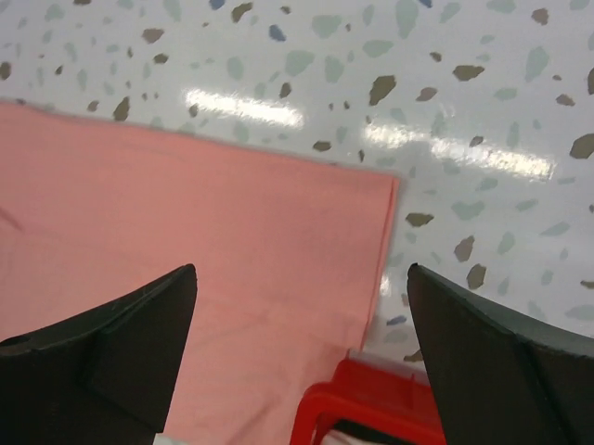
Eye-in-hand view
Q: distance between the spot at pixel x=252, y=43 and the spot at pixel x=484, y=50?
[A] 29.2 centimetres [B] 16.9 centimetres
=> B
Q: distance between the spot at pixel x=359, y=251 and the spot at pixel x=19, y=409?
[A] 25.0 centimetres [B] 12.2 centimetres
=> A
Q: distance between the spot at pixel x=279, y=232 and the spot at pixel x=500, y=177?
[A] 27.8 centimetres [B] 17.1 centimetres
=> B
What is the depth value of the spot at pixel x=359, y=251?
[A] 29.1 centimetres [B] 61.0 centimetres [C] 6.6 centimetres [D] 13.9 centimetres
=> A
